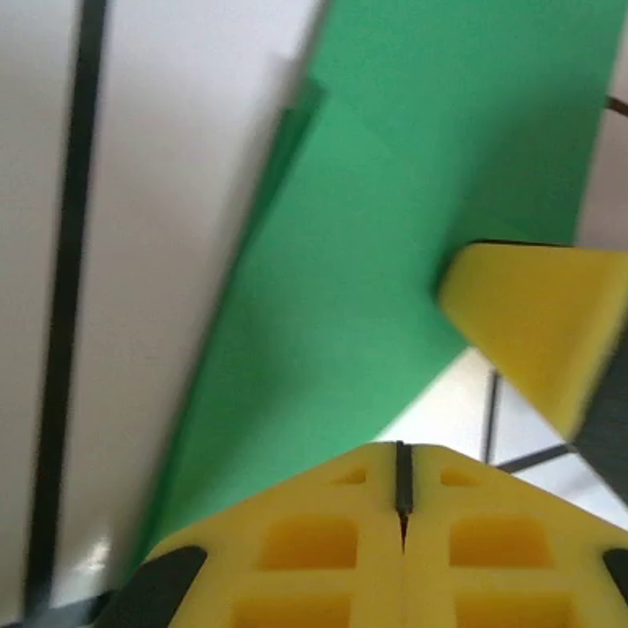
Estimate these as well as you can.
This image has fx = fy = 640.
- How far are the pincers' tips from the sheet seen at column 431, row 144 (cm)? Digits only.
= 6
